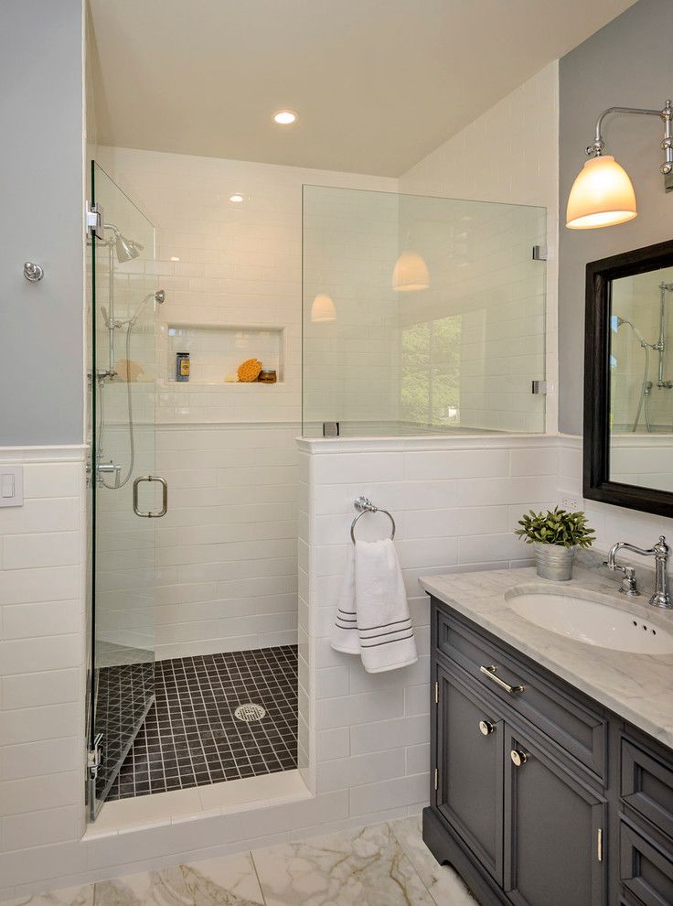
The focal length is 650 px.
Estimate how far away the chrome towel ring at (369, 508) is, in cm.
215.3
